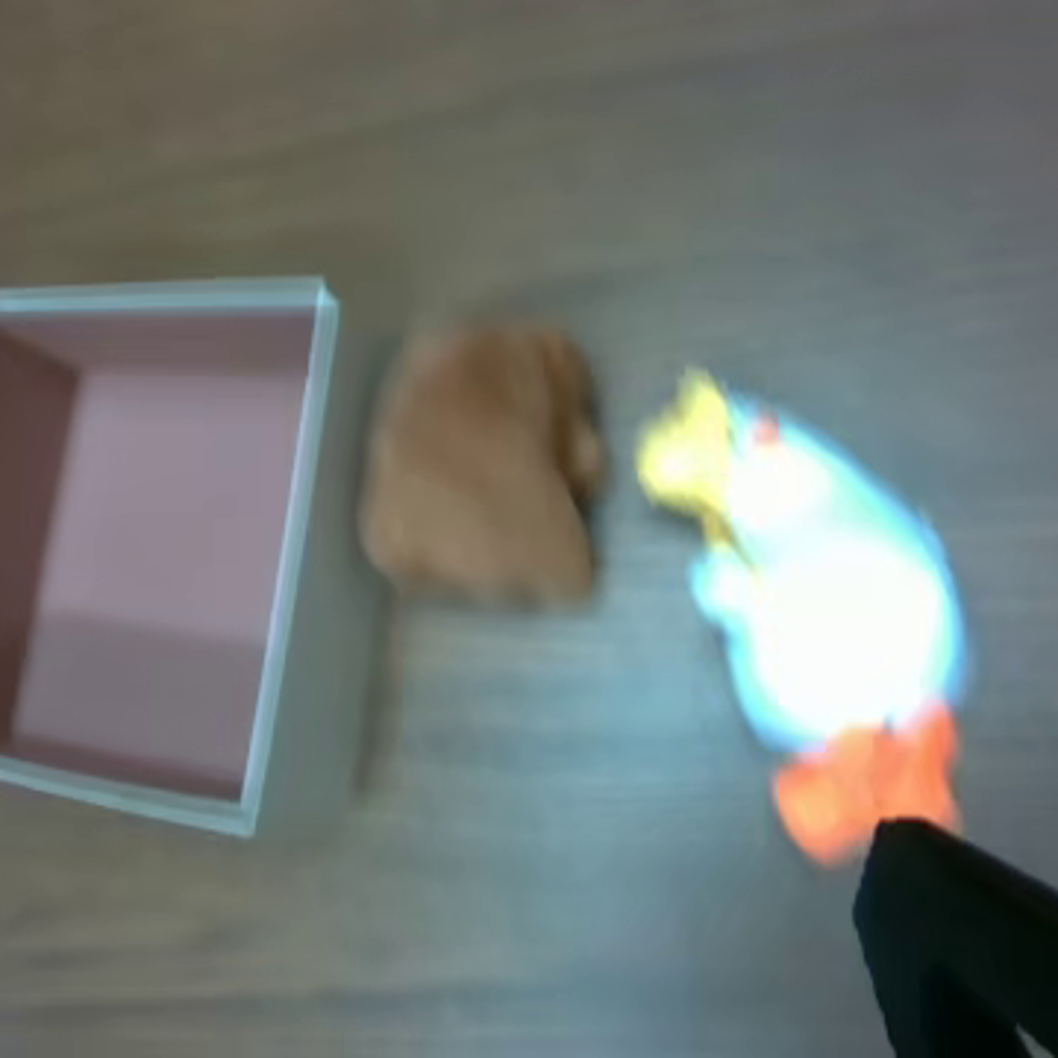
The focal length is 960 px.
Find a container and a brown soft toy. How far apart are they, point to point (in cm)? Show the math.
Container: at (119, 650), depth ~ 45.6 cm
Brown soft toy: at (483, 474), depth ~ 32.8 cm
Gap in the image plane ~ 18.0 cm
Depth gap = 45.6 - 32.8 = 12.8 cm
Distance = sqrt(gap in the image plane**2 + depth gap**2) = sqrt(18.0**2 + 12.8**2) = 22.1 cm
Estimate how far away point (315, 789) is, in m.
0.365
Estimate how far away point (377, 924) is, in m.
0.387
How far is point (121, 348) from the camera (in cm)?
44.4
